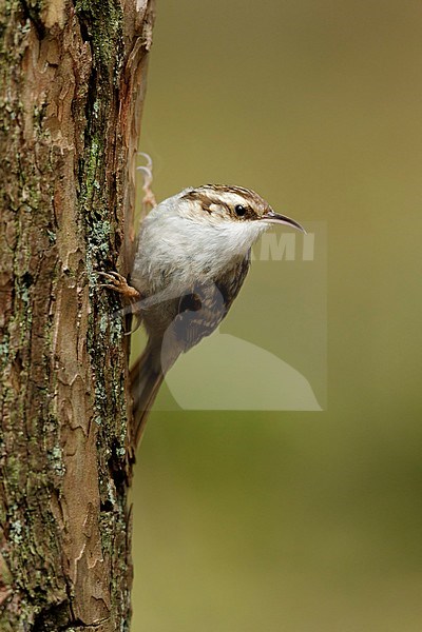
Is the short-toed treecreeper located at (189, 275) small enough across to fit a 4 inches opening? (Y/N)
Y

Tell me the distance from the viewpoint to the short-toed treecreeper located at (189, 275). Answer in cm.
42.7 centimeters

